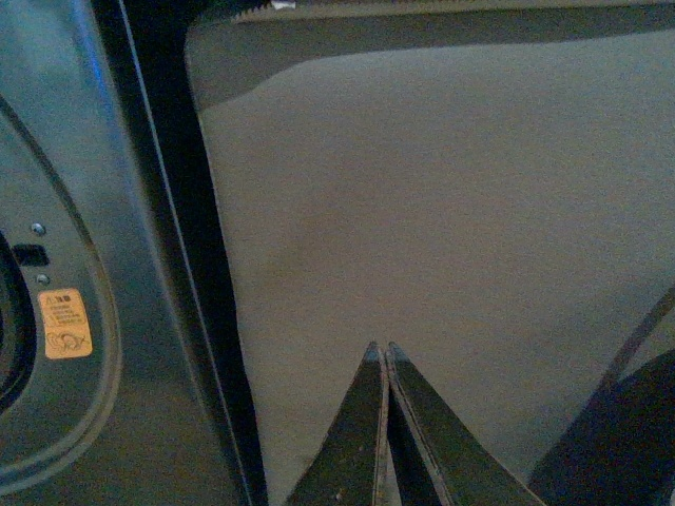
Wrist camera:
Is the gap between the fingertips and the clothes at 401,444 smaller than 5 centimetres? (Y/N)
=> Y.
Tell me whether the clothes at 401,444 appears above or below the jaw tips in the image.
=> Below.
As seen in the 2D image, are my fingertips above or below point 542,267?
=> Below.
